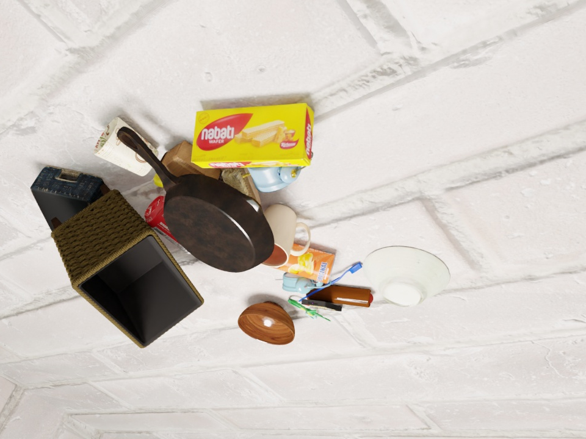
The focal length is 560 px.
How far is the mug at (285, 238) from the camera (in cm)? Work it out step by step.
Edges: (279, 203), (279, 267)
Actual size across the line of sight ≈ 12.4 cm
Apparent size = 267 - 203 = 64 px
Distance from the camera = focal length · actual size / apparent size = 560 · 12.4 / 64 = 108.5 cm
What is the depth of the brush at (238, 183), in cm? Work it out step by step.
Edges: (220, 173), (260, 199)
Actual size across the line of sight ≈ 9.0 cm
Apparent size = √((260 - 220)² + (199 - 173)²) = 48 px
Distance from the camera = focal length · actual size / apparent size = 560 · 9.0 / 48 = 105.0 cm
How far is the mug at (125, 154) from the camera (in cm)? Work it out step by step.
Edges: (96, 141), (152, 169)
Actual size across the line of sight ≈ 11.8 cm
Apparent size = √((152 - 96)² + (169 - 141)²) = 63 px
Distance from the camera = focal length · actual size / apparent size = 560 · 11.8 / 63 = 104.9 cm
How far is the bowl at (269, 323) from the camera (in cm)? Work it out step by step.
Edges: (237, 323), (293, 323)
Actual size across the line of sight ≈ 14.0 cm
Apparent size = 293 - 237 = 56 px
Distance from the camera = focal length · actual size / apparent size = 560 · 14.0 / 56 = 140.0 cm
